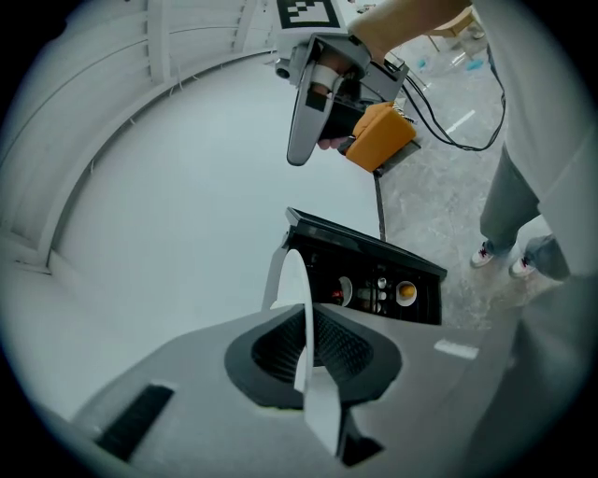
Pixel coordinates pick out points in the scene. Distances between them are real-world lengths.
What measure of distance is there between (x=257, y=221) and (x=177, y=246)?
47.7 cm

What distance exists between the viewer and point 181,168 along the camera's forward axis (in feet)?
2.341

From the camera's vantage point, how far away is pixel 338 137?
16.5cm

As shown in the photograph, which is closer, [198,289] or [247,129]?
[198,289]

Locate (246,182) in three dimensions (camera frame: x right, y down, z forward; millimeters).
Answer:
(-365, -364, 869)

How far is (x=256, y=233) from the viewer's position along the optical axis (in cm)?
80.5

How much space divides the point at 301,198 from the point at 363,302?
0.781 metres

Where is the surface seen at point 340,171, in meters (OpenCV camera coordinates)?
(0.386, -0.645, 1.281)

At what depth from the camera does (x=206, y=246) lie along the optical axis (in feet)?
2.224

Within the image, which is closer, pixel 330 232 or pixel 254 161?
pixel 330 232

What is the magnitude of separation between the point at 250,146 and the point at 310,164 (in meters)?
0.520

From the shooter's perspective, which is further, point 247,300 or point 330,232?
point 247,300

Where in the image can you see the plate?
[295, 279]

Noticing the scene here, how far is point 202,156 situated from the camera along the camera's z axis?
79.0 cm

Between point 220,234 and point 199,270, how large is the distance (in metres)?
0.221

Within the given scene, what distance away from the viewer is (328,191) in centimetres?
113.1

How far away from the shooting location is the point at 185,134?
2.529ft

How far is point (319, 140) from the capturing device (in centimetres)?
16.2
